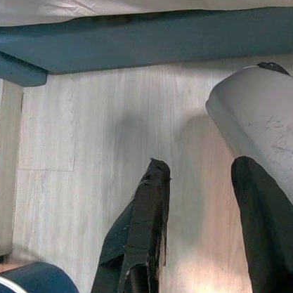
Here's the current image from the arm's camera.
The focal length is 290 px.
How much is the distance from point column 46, row 92 to the floor @ column 86, row 150?
Answer: The distance is about 18.5cm.
How much is the distance from point column 129, row 206 to point column 199, row 146?
Answer: The distance is about 51.8cm.
How much is the distance from point column 195, row 157 to point column 78, row 124?
Answer: The distance is about 28.9cm.
How much is the distance from point column 84, row 233 to point column 61, row 15?
Answer: The distance is about 44.8cm.
Depth comparison between point column 84, row 233 and point column 61, row 15: which is farther?
Answer: Point column 84, row 233 is more distant.
Point column 78, row 124 is how far from the camera?
Answer: 68.9cm from the camera.
